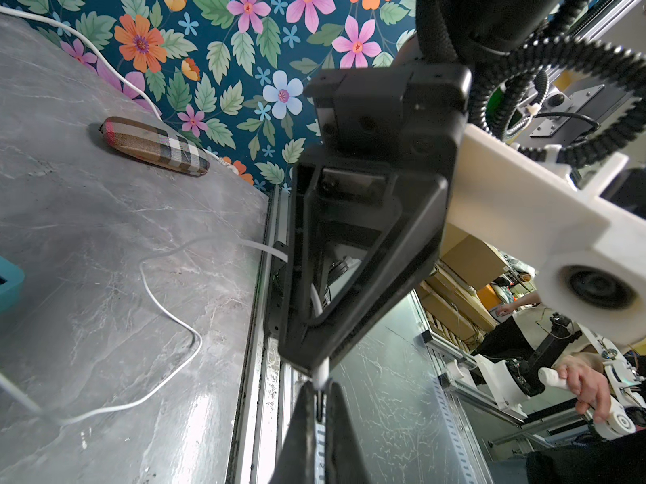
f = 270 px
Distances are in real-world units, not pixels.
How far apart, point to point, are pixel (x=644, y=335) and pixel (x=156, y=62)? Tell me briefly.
Close to 72.7 cm.

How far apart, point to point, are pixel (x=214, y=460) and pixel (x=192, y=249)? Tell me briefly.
Close to 25.1 cm.

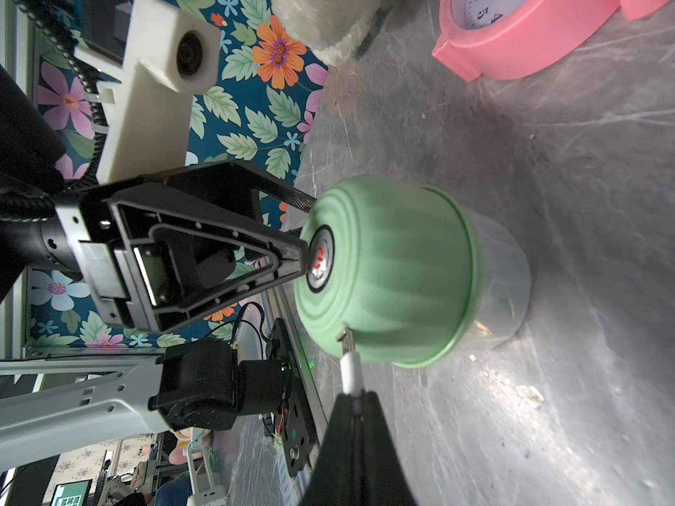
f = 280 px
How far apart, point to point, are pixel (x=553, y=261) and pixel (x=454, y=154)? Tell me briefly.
Close to 10.3 cm.

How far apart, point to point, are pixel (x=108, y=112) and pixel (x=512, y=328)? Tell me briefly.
Close to 22.4 cm.

